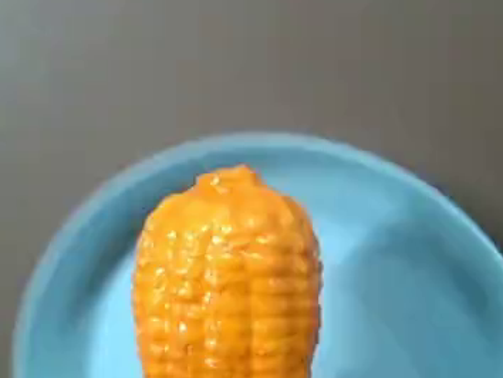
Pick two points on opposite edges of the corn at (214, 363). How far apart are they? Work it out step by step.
Actual size ≈ 3.7 cm
Opposite edges: (142, 363), (311, 363)
Size in pixels = 311 - 142 = 169 px
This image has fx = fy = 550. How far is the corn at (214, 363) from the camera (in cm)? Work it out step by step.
Distance = focal length · actual size / size in pixels = 550 · 3.7 / 169 = 12.0 cm
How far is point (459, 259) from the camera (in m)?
0.179
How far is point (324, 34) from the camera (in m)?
0.186
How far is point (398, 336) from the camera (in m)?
0.191
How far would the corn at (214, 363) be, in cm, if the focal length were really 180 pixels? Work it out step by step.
Distance = focal length · actual size / size in pixels = 180 · 3.7 / 169 = 3.9 cm
